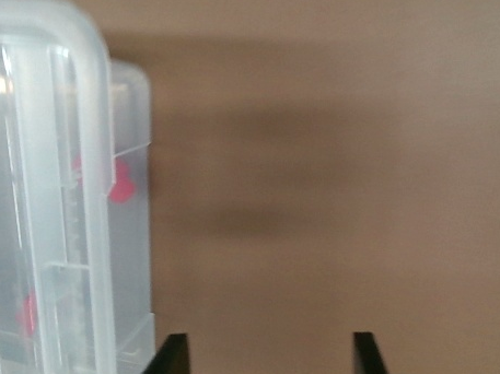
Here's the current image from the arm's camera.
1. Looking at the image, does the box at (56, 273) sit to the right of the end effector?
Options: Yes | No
No
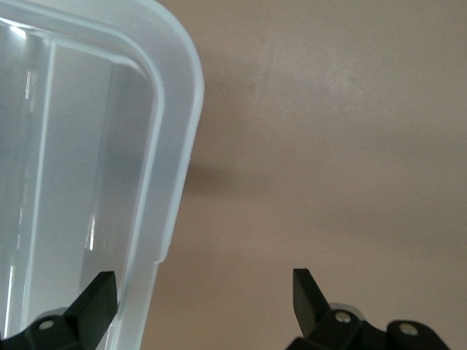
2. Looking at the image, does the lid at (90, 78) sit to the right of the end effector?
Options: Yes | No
No
